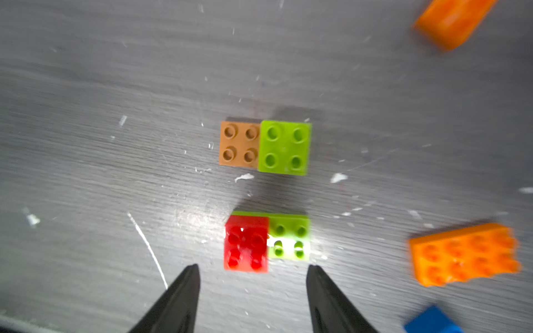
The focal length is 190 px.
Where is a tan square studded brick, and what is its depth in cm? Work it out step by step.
Location: (239, 144)
Endpoints: (238, 166), (241, 122)
Span in the image = √((241 − 238)² + (166 − 122)²) = 44 px
Physical span ≈ 3.1 cm
Depth = focal length × physical span ÷ span in the image = 190 × 3.1 ÷ 44 = 13.4 cm
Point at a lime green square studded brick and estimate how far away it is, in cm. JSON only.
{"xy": [285, 148], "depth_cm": 11.8}
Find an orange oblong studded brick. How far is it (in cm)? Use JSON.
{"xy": [464, 253], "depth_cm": 13.3}
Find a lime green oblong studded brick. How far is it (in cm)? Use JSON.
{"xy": [290, 240], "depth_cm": 14.2}
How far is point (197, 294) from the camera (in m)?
0.094
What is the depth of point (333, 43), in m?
0.137
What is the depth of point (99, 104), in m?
0.159
